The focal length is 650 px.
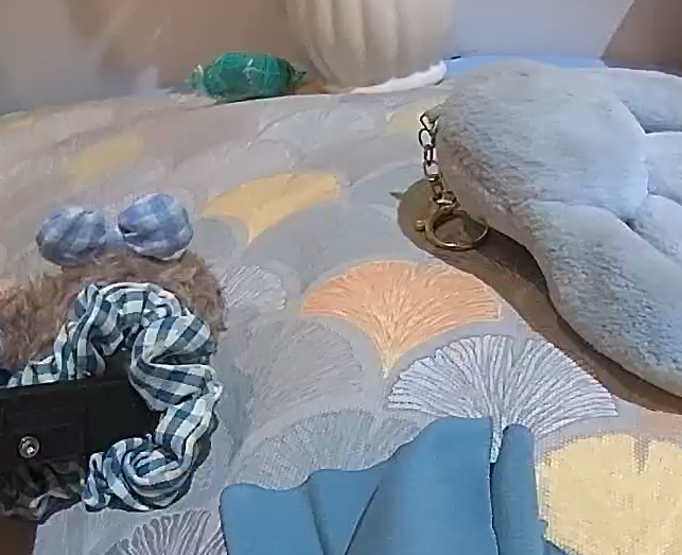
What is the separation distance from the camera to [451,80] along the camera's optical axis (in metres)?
0.37

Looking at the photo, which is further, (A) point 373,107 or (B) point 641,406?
(A) point 373,107

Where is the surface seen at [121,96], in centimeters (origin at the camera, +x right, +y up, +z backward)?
(-17.5, 15.5, -49.8)

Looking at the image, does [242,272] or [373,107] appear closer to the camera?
[242,272]

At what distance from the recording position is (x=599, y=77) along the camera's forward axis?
19.9cm

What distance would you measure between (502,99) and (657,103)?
7.9cm

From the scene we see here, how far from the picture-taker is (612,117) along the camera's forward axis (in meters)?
0.18

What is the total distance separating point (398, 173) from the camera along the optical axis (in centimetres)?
26.4

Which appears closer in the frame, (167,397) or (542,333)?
(167,397)

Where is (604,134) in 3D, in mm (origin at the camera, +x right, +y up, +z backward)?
(73, 45, -176)

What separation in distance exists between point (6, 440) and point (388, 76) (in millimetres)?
286

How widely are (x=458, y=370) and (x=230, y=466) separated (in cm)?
6.5

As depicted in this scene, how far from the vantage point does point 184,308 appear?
0.16 metres

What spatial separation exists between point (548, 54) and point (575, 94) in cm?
25.4

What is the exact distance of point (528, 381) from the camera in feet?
0.54

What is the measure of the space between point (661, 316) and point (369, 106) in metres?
0.21

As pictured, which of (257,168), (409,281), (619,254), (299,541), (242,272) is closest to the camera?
(299,541)

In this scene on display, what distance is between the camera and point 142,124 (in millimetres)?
384

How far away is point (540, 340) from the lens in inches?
6.90

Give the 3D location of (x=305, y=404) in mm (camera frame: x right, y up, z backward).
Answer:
(-9, -33, -168)

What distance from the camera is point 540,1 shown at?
0.39 metres

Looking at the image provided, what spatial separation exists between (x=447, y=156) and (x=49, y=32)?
1.378 feet

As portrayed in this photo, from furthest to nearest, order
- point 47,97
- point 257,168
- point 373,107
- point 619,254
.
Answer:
1. point 47,97
2. point 373,107
3. point 257,168
4. point 619,254
